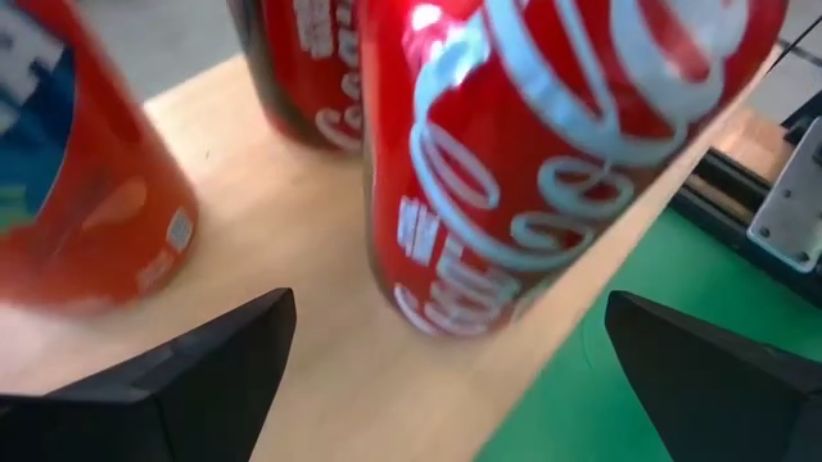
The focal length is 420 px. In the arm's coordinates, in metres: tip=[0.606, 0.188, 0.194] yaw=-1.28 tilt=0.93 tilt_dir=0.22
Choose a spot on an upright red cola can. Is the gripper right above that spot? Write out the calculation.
Upright red cola can: pixel (540, 154)
Going straight down, the gripper lands at: (453, 307)
Offset right in the image ≈ 0.005 m
Offset up in the image ≈ 0.004 m
Image right, in the arm's axes = (cos(yaw), sin(yaw)) = (cos(-1.28), sin(-1.28)) = (0.287, -0.958)
Image up, in the arm's axes = (-sin(yaw), cos(yaw)) = (0.958, 0.287)
Move = offset right × image right + offset up × image up = 0.005 × (0.287, -0.958) + 0.004 × (0.958, 0.287) = (0.005, -0.004) m
Goal = tip + move = (0.606, 0.188) + (0.005, -0.004) = (0.611, 0.184) m
Length of the move = √(0.005² + (-0.004)²) = 0.006 m
Lined up (within 0.02 m)? 0.006 < 0.02, so yes
